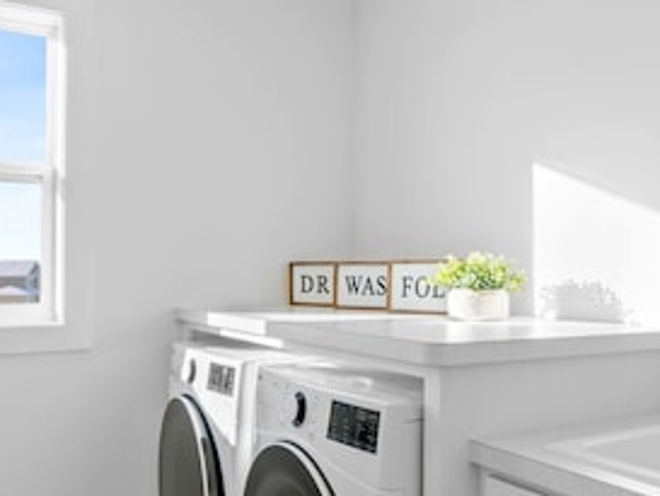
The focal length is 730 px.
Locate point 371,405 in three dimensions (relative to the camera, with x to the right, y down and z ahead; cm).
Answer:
(8, 30, 138)

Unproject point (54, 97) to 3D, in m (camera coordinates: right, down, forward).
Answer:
(-0.92, -0.50, 2.60)

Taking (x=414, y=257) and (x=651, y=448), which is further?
(x=414, y=257)

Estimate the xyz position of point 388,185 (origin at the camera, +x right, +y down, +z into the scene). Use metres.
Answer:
(0.24, -0.24, 2.86)

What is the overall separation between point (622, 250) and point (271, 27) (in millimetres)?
1680

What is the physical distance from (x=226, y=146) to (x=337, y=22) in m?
0.74

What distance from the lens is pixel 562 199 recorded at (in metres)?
2.07

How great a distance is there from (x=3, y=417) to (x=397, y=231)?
1477 mm

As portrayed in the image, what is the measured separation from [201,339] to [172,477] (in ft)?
1.58

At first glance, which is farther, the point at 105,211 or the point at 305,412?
the point at 105,211

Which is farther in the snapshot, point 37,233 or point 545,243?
point 37,233

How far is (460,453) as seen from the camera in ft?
4.39

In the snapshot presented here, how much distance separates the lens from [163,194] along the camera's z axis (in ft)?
8.81

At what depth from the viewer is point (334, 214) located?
305 cm

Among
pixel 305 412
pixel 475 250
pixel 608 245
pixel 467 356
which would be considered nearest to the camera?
pixel 467 356

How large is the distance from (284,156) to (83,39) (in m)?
0.81

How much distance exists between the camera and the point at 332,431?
4.82ft

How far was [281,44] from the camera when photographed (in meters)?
2.95

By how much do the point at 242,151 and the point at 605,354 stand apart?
1706 mm

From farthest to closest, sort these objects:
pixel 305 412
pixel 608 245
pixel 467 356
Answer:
pixel 608 245 → pixel 305 412 → pixel 467 356

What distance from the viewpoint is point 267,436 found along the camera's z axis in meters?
1.73

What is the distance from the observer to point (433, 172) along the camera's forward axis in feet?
8.55

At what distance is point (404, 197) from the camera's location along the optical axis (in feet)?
9.05
